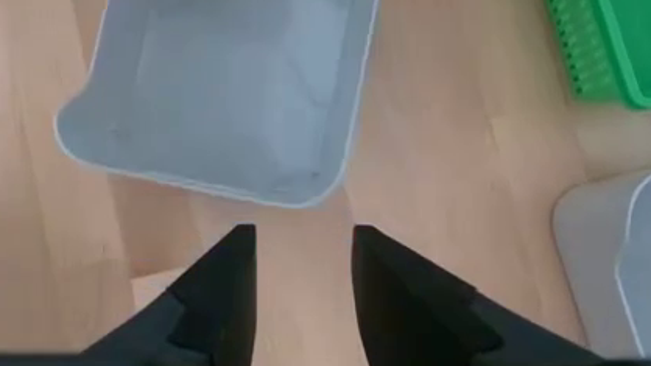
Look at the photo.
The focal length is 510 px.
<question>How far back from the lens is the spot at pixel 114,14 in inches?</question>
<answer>10.5 in</answer>
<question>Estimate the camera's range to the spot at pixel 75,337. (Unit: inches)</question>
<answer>11.4 in</answer>
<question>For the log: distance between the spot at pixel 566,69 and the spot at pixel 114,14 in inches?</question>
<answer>10.6 in</answer>
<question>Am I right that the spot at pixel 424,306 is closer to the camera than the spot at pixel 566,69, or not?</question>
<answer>Yes</answer>
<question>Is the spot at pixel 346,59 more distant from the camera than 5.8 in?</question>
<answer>Yes</answer>
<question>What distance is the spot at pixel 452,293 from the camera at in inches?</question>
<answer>3.0 in</answer>
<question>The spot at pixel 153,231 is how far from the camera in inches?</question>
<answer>11.7 in</answer>
